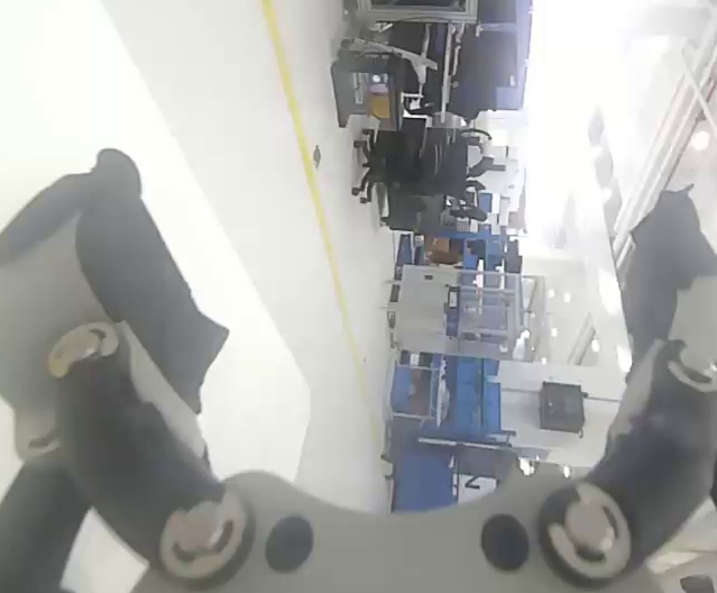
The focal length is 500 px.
Question: Is the camera more than 71 cm away from the point at (95, 106)?
A. Yes
B. No
Answer: B.

Question: What depth would a depth sensor at the camera report for the point at (639, 550)?
A. 7 cm
B. 3 cm
Answer: A.

Question: Any idea how far the point at (679, 151) is from the point at (95, 106)?
A. 1008 cm
B. 598 cm
Answer: B.

Question: Estimate depth: the point at (589, 179).
A. 353 cm
B. 1436 cm
C. 899 cm
D. 563 cm
Answer: D.

Question: If I drew a straight line from the point at (639, 550) to the point at (679, 155), how long would it be?
A. 617 cm
B. 182 cm
C. 411 cm
D. 274 cm
Answer: A.

Question: How far is the point at (679, 155) from me, looking through this camera?
A. 739 cm
B. 491 cm
C. 326 cm
D. 217 cm
Answer: B.

